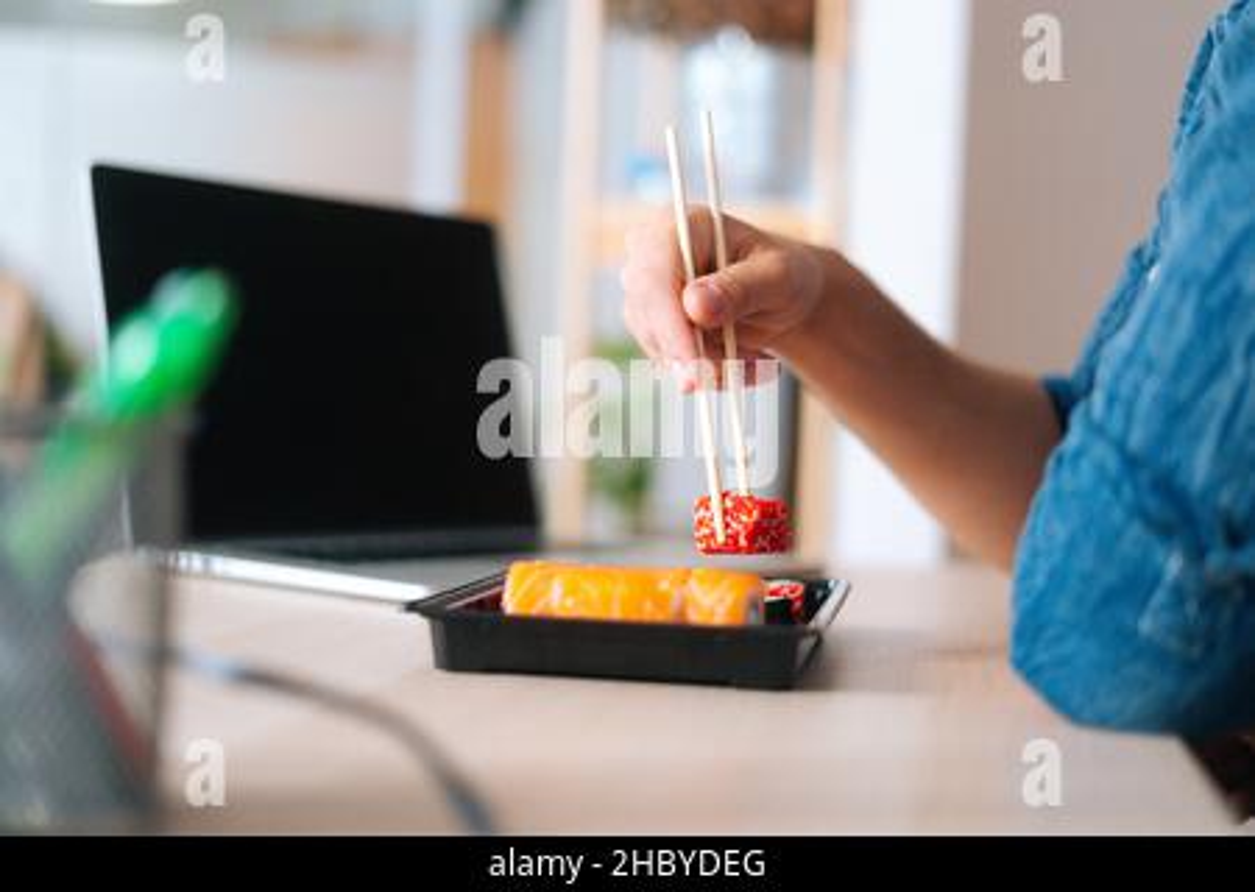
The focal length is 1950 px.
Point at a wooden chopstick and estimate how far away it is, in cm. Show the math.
Pixel: (698, 335)
Endpoints: (670, 129), (720, 542)
Apparent size = √((720 − 670)² + (542 − 129)²) = 416 px
Actual size ≈ 17.4 cm
Distance = focal length × actual size / apparent size = 1950 × 17.4 / 416 = 81.6 cm
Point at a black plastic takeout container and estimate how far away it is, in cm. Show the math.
Pixel: (626, 642)
Endpoints: (408, 609), (815, 648)
Apparent size = √((815 − 408)² + (648 − 609)²) = 409 px
Actual size ≈ 17.6 cm
Distance = focal length × actual size / apparent size = 1950 × 17.6 / 409 = 83.9 cm
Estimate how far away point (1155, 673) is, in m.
0.821
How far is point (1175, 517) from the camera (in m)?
0.805
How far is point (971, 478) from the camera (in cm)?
119.0
